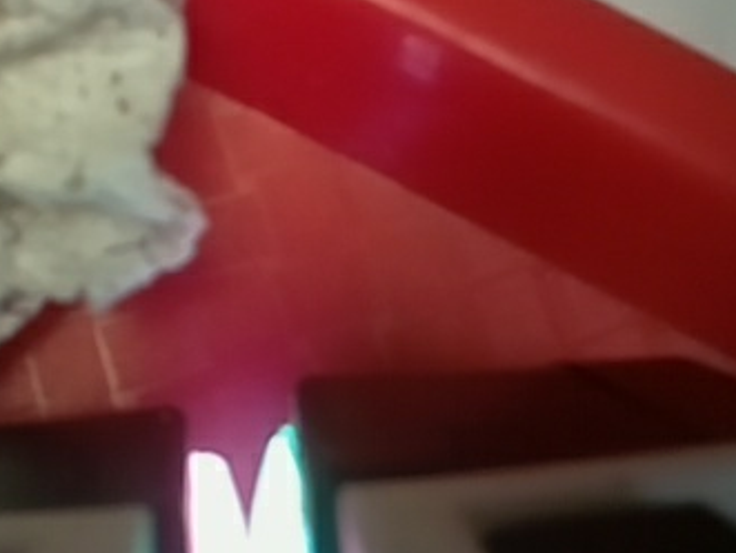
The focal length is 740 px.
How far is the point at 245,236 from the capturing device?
0.069 metres

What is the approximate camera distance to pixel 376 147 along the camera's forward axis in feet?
0.230

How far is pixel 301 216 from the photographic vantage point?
0.231 ft

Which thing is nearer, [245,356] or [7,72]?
[7,72]

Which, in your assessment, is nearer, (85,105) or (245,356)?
(85,105)

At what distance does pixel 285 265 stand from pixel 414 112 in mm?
18

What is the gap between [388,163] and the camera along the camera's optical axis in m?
0.071

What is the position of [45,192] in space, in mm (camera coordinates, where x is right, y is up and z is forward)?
(-21, 5, 45)

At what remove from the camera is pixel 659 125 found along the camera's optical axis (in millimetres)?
61

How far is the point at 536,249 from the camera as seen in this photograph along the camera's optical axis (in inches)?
2.93

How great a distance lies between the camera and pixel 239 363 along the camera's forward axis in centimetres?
6.8

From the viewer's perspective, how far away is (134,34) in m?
0.045

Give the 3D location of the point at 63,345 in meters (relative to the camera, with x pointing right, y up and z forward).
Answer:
(-0.027, -0.007, 0.064)

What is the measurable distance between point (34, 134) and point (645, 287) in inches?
2.24

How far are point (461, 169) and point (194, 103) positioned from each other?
0.086ft

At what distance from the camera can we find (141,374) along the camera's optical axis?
6.5cm

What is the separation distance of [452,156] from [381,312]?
1.6 cm

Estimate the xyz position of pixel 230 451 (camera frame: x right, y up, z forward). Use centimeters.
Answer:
(-1.2, -1.6, 6.7)
